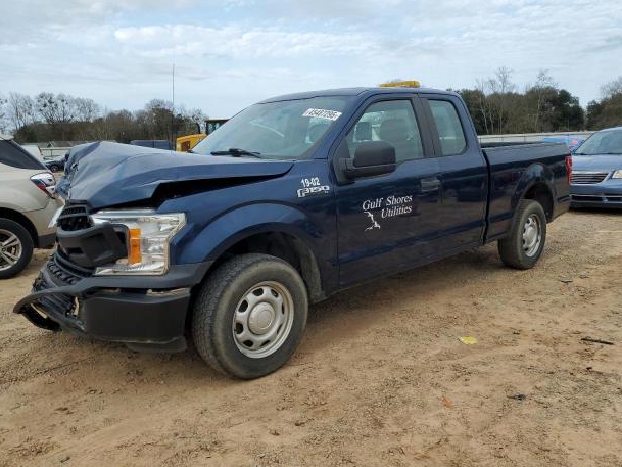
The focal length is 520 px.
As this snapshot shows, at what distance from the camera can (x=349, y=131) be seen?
12.7 feet

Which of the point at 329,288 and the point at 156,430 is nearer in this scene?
the point at 156,430

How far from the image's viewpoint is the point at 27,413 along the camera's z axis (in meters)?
3.03

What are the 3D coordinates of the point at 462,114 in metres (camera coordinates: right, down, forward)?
(1.48, -1.16, 5.06)

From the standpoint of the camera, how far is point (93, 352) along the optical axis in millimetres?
3812

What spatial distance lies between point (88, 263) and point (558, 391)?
9.50ft

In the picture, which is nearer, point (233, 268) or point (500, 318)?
point (233, 268)

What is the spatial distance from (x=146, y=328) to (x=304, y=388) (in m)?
1.02

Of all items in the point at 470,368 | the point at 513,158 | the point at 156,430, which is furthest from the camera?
the point at 513,158

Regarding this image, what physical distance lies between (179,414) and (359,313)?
202cm

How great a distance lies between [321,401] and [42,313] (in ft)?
6.27

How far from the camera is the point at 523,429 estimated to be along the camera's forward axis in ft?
8.86

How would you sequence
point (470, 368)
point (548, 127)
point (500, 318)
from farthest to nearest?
point (548, 127)
point (500, 318)
point (470, 368)

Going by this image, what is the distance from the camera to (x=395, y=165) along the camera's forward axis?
403 cm

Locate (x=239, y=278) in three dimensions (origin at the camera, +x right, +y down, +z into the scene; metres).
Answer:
(-0.43, 0.27, 3.09)

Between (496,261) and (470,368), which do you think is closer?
(470,368)

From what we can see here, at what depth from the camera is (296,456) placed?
2536 mm

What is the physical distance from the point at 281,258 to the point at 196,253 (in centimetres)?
87

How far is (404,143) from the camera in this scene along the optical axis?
14.3ft

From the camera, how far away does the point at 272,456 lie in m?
2.54

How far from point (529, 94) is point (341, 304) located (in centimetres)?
5396

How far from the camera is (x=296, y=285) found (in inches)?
134

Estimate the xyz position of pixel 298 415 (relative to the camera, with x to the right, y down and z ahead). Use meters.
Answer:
(-0.07, 1.02, 2.91)
